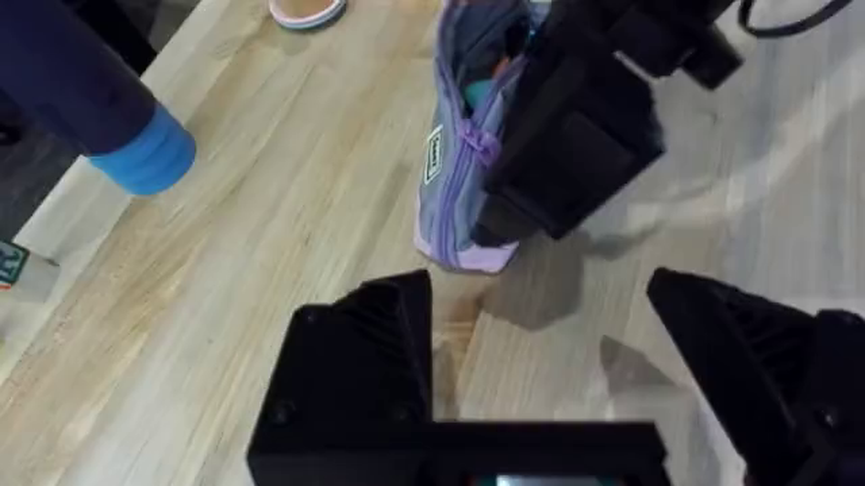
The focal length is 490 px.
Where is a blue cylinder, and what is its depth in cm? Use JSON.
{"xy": [142, 141], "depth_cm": 38.7}
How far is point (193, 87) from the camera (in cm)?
48.1
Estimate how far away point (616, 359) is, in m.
0.309
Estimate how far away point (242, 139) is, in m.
0.440
